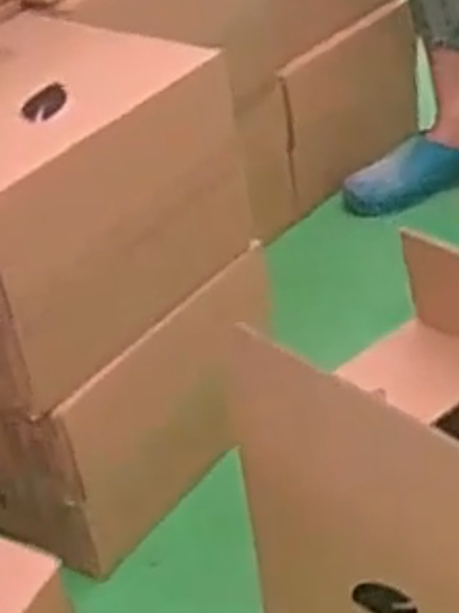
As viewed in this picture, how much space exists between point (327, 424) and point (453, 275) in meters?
0.247

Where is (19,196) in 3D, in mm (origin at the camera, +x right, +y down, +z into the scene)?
(-192, -101, 1117)

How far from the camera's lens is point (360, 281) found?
2.005 meters

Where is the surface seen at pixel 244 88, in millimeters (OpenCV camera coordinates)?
(23, -321, 1761)

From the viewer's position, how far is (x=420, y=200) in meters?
1.804

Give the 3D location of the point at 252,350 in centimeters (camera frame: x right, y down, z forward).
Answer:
(1.9, 3.6, 97.3)

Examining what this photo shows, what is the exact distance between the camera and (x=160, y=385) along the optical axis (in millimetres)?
1357

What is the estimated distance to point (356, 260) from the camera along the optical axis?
6.538ft

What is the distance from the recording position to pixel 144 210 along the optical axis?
1263 mm

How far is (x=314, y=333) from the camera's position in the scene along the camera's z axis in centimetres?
201.2

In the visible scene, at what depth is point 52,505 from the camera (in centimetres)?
131.2

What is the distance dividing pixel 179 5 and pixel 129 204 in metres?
0.514

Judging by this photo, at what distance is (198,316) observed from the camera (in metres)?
1.376

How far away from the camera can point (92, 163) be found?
1.184m
